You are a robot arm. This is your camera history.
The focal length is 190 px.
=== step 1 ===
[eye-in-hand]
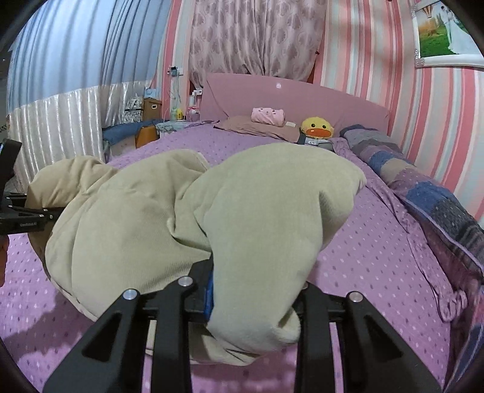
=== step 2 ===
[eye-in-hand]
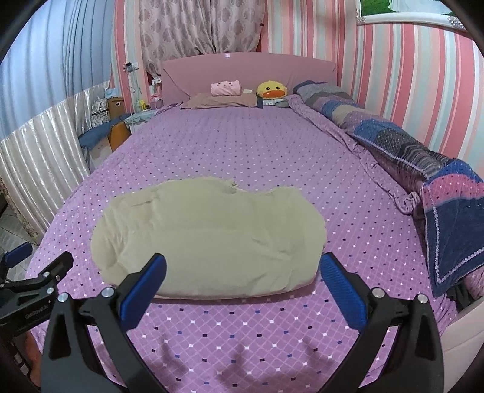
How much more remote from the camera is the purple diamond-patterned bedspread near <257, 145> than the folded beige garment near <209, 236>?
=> 54 centimetres.
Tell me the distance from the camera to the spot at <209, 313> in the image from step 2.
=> 32 centimetres.
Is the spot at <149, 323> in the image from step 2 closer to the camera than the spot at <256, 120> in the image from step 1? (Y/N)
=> Y.
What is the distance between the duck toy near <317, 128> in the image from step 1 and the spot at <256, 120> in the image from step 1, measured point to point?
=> 54 centimetres.
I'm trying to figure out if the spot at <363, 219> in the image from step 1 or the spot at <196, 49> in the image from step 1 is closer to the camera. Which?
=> The spot at <363, 219> in the image from step 1.
